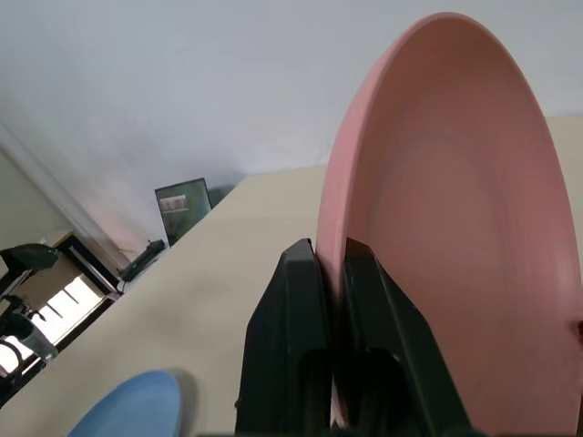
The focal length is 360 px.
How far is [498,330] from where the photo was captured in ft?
0.578

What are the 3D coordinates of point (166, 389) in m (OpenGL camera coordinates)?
(-0.141, -0.199, -0.415)

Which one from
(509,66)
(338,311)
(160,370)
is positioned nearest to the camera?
(338,311)

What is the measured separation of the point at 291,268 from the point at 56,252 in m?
0.323

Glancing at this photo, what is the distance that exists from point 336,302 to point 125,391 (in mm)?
469

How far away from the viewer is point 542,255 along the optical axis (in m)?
0.192

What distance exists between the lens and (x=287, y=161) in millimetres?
813

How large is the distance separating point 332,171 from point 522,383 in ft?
0.504

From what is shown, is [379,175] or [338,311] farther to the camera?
[379,175]

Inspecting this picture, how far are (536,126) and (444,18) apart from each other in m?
0.098

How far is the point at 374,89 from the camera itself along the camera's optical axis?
0.086 m

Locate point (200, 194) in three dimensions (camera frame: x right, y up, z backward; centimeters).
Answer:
(-23.4, 6.5, -97.5)

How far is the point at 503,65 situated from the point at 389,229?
0.090 meters

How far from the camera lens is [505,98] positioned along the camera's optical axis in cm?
16.3

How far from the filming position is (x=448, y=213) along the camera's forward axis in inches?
6.40

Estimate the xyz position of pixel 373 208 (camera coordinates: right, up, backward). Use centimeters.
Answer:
(3.0, 0.3, -12.7)

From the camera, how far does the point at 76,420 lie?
0.470 metres

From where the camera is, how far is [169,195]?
1076mm

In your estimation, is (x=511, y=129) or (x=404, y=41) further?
(x=511, y=129)

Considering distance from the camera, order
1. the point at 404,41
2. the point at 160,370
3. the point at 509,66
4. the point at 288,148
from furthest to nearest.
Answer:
1. the point at 288,148
2. the point at 160,370
3. the point at 509,66
4. the point at 404,41

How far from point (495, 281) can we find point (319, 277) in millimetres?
151

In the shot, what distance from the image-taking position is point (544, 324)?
0.603ft
